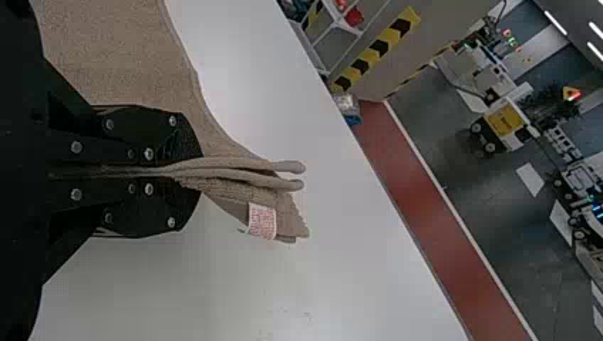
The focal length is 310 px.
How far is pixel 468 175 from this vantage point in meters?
3.765

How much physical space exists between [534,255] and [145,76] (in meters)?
4.626

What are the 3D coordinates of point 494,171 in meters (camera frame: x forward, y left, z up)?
(4.673, -2.865, -0.031)

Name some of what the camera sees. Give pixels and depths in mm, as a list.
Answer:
- towel (113,54): 301 mm

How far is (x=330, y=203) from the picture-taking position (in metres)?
0.415

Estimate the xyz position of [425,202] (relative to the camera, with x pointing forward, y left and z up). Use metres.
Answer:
(2.690, -1.045, -0.291)

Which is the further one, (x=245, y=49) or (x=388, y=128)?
(x=388, y=128)

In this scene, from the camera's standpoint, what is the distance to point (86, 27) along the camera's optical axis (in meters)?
0.297

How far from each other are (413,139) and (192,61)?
3107 millimetres

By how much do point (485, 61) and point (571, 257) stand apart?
4966 mm

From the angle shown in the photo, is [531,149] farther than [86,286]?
Yes

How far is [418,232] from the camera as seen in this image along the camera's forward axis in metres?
2.373

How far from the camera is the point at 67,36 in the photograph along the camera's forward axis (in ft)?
0.917

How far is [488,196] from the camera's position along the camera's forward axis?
382.3 cm

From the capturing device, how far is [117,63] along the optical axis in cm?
30.0

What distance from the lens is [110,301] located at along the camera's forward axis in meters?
0.210

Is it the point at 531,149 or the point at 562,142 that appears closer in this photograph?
the point at 531,149
